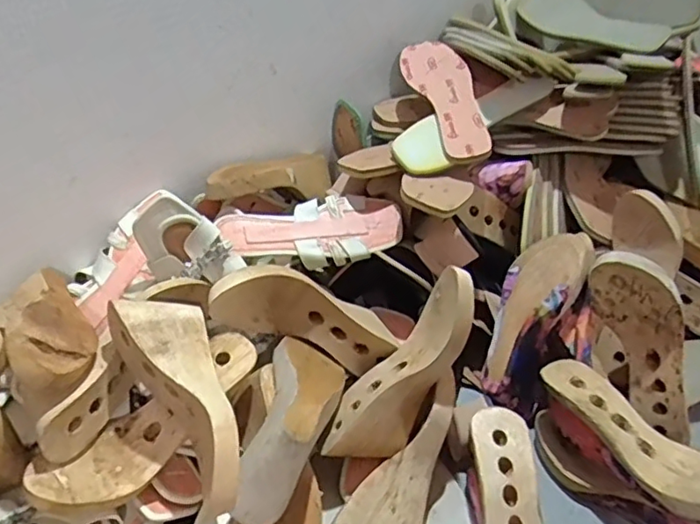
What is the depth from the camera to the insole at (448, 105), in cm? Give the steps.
Edge pixels: (418, 43), (482, 158)
Real size across the view: about 17.8 cm
Size in pixels = sqrt((482 - 418)^2 + (158 - 43)^2) = 132 px
Focal length: about 600 px
Depth = focal length * real size / size in pixels = 600 * 17.8 / 132 = 80.9 cm
